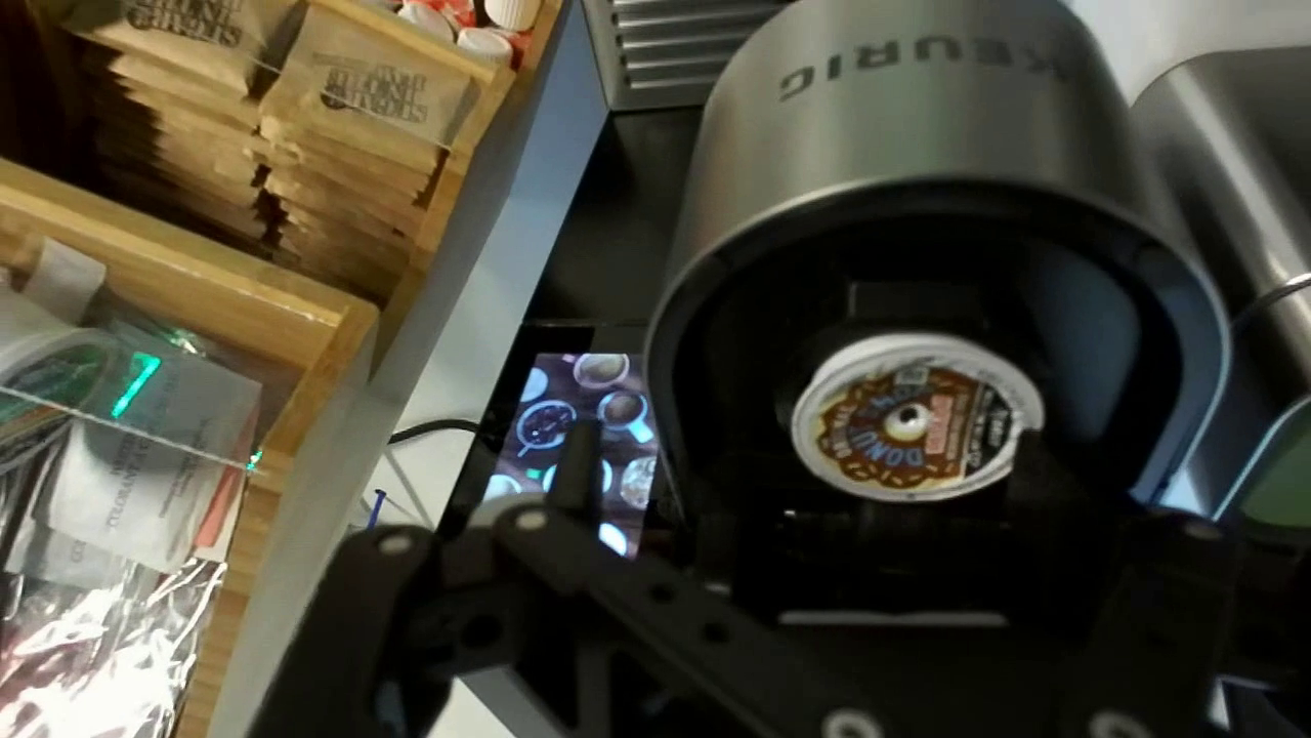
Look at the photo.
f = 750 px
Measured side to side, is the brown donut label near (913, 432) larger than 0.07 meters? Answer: No
